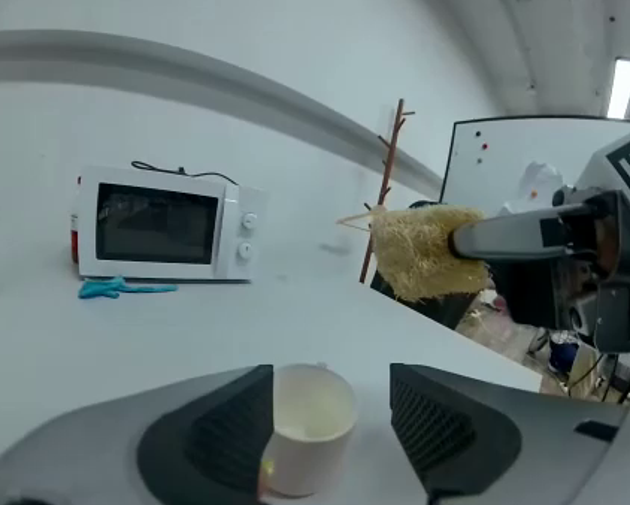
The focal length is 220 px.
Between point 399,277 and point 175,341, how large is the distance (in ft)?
1.107

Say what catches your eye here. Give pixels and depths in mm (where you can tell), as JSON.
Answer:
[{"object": "cup", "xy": [308, 428]}, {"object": "scrubber", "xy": [423, 254], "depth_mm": 148}]

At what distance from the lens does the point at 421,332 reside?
48.4cm

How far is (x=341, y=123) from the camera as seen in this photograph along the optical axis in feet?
3.523

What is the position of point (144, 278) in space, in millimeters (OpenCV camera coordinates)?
(-404, 60, 467)

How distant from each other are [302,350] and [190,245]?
34.9cm

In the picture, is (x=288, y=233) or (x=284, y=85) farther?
(x=288, y=233)

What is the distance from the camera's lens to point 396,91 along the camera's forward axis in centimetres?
112.2

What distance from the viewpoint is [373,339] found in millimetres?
426

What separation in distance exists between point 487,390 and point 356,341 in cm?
38.2

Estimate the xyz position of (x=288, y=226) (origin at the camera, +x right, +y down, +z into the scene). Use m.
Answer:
(-0.133, -0.133, 1.139)

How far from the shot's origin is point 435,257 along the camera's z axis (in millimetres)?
147

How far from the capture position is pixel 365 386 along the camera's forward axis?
29.0cm

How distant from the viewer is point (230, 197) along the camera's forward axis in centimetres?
50.3

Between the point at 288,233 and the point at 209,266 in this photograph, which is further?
the point at 288,233

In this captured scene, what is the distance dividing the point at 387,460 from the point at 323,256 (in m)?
1.156

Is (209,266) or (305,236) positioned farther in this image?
(305,236)

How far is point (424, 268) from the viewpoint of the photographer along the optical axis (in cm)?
14.6
